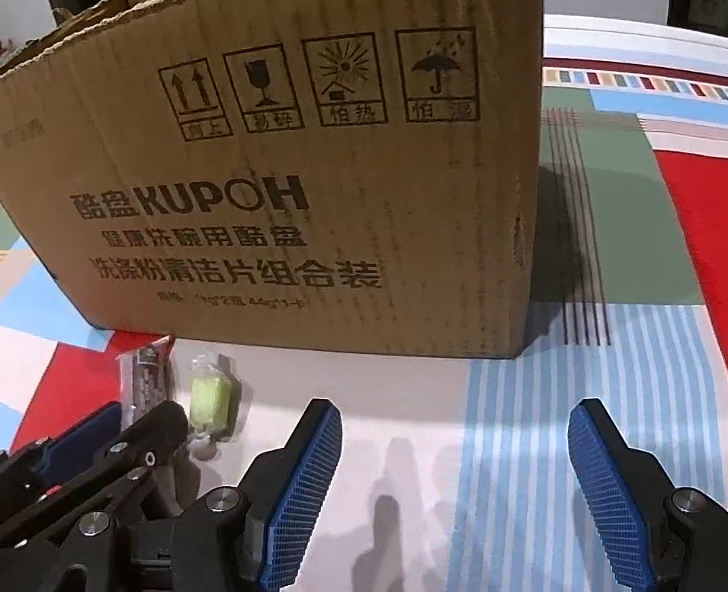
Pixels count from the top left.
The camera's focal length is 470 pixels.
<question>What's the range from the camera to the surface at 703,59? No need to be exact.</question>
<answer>About 342 mm.</answer>
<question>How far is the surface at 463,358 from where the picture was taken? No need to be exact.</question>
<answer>About 183 mm.</answer>
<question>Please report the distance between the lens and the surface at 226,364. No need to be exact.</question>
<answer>About 208 mm.</answer>
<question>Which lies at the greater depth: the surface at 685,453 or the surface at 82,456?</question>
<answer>The surface at 82,456.</answer>
